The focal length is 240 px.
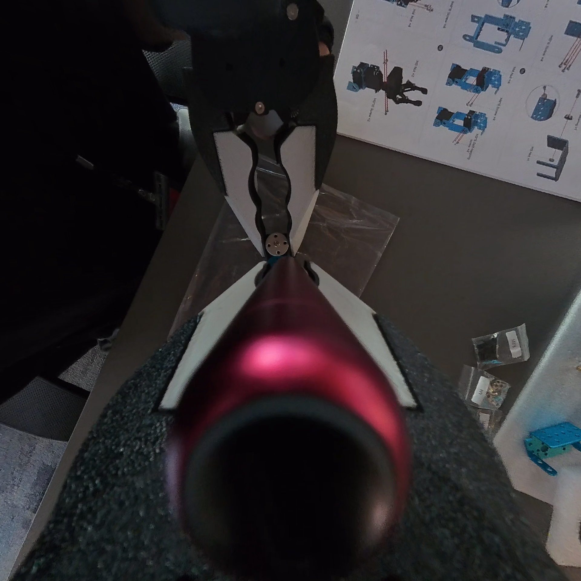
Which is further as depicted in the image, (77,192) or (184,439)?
(77,192)

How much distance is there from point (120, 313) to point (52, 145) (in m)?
0.24

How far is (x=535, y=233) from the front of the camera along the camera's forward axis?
0.26 m

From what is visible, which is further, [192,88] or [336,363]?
[192,88]

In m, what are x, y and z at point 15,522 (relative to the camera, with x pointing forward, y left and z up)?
(1.160, 1.306, -1.105)

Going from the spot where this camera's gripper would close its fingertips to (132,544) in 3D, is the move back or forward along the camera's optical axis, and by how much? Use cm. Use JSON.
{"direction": "back", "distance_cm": 11.3}

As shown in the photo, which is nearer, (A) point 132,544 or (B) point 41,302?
(A) point 132,544

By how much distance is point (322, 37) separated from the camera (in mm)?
155

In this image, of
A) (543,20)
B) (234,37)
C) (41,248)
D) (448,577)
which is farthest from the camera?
(543,20)

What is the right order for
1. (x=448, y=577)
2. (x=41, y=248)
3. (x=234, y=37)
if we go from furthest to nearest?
(x=41, y=248)
(x=234, y=37)
(x=448, y=577)

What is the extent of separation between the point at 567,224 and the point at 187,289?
41.4 cm

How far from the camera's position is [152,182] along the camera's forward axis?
30.2 centimetres

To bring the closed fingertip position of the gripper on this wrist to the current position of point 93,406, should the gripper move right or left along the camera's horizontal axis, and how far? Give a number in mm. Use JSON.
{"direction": "left", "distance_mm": 228}

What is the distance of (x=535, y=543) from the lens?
0.04 metres

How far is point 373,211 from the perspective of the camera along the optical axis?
0.26m

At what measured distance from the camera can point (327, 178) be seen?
0.839 feet

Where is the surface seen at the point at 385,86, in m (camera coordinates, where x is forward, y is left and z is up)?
(0.244, -0.095, 0.204)

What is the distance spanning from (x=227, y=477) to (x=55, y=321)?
0.30 meters

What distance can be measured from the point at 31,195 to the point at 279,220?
7.79 inches

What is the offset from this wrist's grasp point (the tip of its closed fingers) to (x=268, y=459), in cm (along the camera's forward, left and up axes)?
(-10.7, 0.3, -4.7)

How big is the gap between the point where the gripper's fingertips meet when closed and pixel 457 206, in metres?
0.22

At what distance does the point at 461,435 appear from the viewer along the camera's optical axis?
5.7cm

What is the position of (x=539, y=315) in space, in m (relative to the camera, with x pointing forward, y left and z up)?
(0.271, -0.276, -0.028)

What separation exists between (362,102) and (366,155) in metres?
0.05

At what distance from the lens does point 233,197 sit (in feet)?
0.61

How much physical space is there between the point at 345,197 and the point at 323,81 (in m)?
0.12

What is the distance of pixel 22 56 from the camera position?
0.16 m
